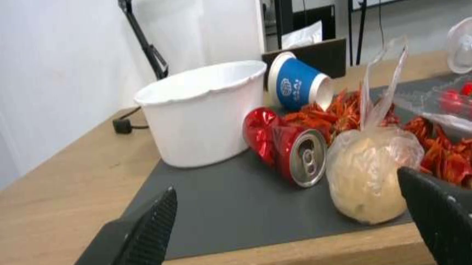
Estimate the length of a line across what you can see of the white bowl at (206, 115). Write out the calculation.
Physical span ≈ 17.8 cm
Edges: (150, 128), (262, 103)
Apparent span = √((262 − 150)² + (128 − 103)²) = 115 px
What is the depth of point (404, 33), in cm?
267.3
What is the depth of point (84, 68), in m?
0.846
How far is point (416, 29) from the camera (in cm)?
267.5
